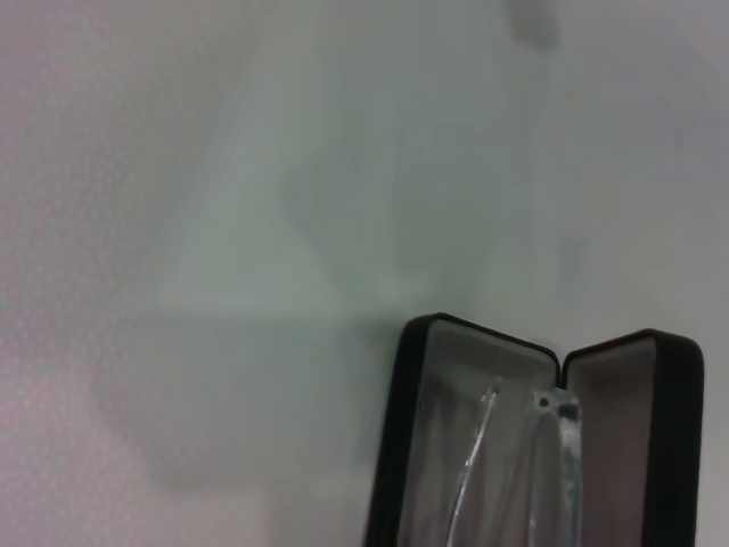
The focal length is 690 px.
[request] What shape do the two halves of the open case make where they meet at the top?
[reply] Their top edges slope down to meet in a shallow V shape.
[request] For the spot at (195, 349) and the case at (399, 457), whose distance to the camera is larger?
[reply] the case at (399, 457)
[request] Estimate how far from the lens the spot at (567, 348) is. [mm] Roughly is fine. Say it as you would aloud.
[reply] two hundred eighty-nine millimetres
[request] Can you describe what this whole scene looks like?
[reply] An open case sits at the lower right of the view, with something clear and shiny inside it. The rest of the view is a plain, pale surface with soft, blurry shadows and a faint pinkish speckle on the left.
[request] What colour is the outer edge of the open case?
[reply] Black
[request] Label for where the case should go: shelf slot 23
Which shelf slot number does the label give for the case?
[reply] Slot 23
